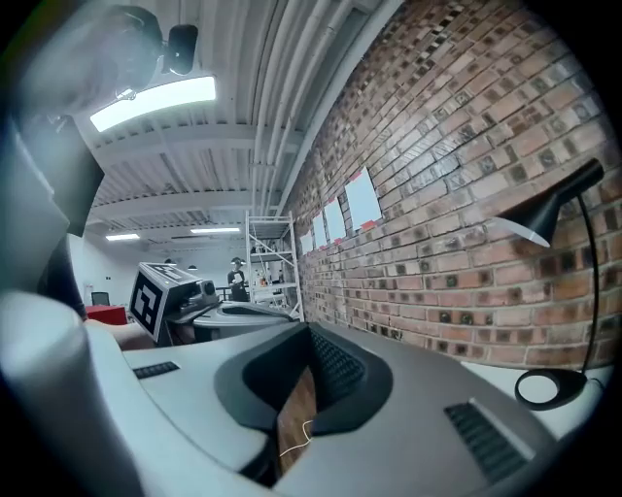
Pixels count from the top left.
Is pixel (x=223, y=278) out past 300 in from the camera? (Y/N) N.
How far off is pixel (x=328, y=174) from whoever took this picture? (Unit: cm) 106 cm.
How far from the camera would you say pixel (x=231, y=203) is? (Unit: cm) 268 cm.
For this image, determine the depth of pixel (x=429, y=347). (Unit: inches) 16 in.
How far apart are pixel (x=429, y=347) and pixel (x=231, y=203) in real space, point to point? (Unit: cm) 330 cm.
